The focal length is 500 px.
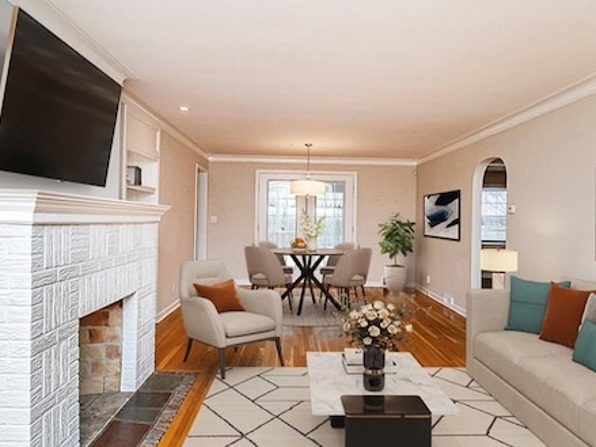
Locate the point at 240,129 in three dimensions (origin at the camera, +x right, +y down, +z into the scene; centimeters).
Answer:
(-73, -121, 659)

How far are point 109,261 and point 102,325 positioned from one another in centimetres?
77

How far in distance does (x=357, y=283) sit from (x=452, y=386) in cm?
321

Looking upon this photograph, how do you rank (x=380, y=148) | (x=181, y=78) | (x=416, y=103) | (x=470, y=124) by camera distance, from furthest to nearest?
(x=380, y=148) → (x=470, y=124) → (x=416, y=103) → (x=181, y=78)

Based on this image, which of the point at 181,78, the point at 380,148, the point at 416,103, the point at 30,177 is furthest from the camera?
the point at 380,148

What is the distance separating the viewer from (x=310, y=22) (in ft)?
9.81

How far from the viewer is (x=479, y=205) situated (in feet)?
21.4

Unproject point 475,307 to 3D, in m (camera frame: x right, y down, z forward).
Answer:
(1.45, 0.68, 4.01)

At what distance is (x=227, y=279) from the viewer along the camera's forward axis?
4847 millimetres

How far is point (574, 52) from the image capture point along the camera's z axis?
339 centimetres

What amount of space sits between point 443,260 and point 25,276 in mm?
6471

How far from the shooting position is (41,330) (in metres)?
2.38

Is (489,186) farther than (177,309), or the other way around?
(489,186)

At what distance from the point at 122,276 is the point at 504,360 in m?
2.72

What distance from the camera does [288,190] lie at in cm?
953

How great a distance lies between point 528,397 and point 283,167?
694 cm

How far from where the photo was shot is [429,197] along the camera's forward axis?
854 centimetres

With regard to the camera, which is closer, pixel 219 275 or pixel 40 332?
pixel 40 332

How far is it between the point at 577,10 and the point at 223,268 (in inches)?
138

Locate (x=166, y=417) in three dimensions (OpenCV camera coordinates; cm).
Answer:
(-87, 128, 330)

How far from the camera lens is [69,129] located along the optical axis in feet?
10.0

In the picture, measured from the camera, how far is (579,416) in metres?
2.52

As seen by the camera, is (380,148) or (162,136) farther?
(380,148)
